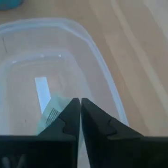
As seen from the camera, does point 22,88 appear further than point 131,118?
No

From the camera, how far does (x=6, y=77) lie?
0.145 meters

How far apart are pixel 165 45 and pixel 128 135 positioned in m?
0.201

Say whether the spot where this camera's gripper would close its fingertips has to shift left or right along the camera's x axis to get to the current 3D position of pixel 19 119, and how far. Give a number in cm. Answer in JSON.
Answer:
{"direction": "left", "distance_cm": 5.6}

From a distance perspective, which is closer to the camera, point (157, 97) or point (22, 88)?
point (22, 88)

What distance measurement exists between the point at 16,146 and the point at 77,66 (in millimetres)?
139

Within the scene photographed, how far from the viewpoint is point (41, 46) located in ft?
0.510

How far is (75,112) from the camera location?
83mm

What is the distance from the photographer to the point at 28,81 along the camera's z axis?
0.146 m

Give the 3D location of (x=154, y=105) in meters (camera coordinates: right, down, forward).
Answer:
(0.078, 0.024, 0.180)

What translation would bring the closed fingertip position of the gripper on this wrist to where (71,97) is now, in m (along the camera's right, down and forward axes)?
(-0.010, -0.005, 0.040)

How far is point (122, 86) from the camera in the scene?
17.9 centimetres

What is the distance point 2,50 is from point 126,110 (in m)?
0.147

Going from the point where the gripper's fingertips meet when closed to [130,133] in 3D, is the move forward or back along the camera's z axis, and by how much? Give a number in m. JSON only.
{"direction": "back", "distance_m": 0.045}

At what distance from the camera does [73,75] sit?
0.160 metres

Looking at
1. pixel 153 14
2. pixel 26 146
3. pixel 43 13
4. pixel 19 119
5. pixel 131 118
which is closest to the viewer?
pixel 26 146

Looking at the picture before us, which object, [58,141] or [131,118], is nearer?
[58,141]

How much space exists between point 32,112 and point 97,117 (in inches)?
3.12

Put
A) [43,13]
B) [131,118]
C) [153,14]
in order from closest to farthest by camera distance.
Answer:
[131,118], [43,13], [153,14]

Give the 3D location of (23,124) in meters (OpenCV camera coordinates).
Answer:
(-0.055, 0.036, 0.130)

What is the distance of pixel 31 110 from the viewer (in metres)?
0.135

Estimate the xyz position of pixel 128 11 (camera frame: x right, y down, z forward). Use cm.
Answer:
(6.5, -10.8, 23.3)

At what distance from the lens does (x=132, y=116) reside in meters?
0.167

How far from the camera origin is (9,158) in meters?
0.032

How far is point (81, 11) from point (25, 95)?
14.1 cm

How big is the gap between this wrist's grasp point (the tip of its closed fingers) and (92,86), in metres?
0.055

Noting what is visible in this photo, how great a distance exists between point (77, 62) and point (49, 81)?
0.038m
